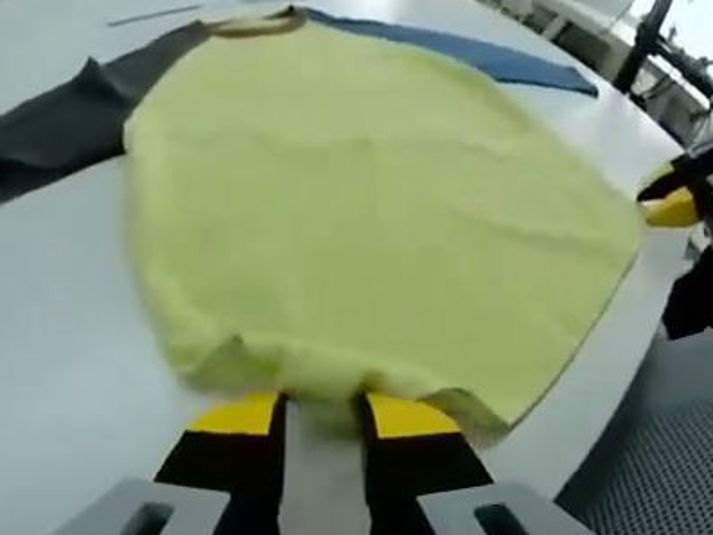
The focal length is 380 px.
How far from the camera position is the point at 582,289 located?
21.0 centimetres

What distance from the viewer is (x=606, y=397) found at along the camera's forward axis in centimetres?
16.9

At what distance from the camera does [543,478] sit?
0.459 feet

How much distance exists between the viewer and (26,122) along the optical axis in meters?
0.194

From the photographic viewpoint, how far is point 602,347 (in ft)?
0.615

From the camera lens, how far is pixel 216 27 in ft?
1.047

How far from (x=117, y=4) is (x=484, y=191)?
21.60 inches

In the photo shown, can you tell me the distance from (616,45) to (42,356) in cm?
228.7

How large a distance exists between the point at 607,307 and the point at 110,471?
10.90 inches

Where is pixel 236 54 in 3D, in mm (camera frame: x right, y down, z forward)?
(-104, -189, 289)

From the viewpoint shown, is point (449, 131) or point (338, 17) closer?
point (449, 131)

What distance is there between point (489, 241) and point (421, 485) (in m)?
0.170

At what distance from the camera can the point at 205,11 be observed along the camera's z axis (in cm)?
36.7

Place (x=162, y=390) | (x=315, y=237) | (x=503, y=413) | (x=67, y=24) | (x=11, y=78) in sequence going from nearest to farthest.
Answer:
(x=162, y=390) → (x=503, y=413) → (x=315, y=237) → (x=11, y=78) → (x=67, y=24)

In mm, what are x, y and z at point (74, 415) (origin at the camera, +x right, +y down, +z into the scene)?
(-114, 65, 117)

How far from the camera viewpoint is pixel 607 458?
0.484ft

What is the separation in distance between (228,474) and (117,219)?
0.162 meters

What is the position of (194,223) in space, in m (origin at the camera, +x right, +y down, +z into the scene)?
(-0.083, -0.022, 0.183)

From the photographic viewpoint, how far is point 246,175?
0.687 ft

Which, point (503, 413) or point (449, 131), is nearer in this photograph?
point (503, 413)

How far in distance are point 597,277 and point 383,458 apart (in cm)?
20.9

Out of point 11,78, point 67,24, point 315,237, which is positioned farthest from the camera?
point 67,24

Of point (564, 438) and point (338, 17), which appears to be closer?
point (564, 438)
